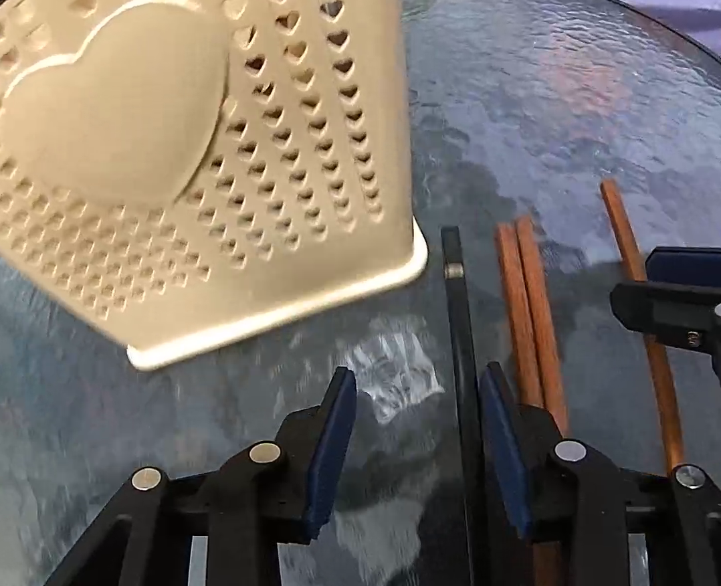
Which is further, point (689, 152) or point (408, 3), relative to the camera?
point (408, 3)

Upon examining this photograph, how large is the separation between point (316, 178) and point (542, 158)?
0.125 meters

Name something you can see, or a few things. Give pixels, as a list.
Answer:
- silver band (454, 271)

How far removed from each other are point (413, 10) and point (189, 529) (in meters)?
0.383

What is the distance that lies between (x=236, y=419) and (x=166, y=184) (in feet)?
0.283

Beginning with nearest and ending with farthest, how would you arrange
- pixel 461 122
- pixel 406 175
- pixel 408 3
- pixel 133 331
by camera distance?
pixel 406 175, pixel 133 331, pixel 461 122, pixel 408 3

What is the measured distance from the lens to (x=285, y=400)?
13.9 centimetres

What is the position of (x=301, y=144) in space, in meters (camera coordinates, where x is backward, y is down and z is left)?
(-0.093, -0.035, 0.015)

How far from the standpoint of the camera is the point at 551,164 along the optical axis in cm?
17.1

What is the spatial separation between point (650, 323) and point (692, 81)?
238 mm

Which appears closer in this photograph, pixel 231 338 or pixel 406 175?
pixel 406 175

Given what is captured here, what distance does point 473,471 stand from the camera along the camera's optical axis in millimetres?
113

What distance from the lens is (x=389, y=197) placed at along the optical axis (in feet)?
0.383

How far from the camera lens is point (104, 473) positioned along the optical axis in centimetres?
13.6

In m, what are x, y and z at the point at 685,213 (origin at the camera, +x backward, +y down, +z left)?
(-0.142, -0.036, -0.148)

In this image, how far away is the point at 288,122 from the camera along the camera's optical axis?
0.086 m

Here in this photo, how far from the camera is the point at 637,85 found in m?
0.196

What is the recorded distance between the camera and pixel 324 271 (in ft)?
0.452
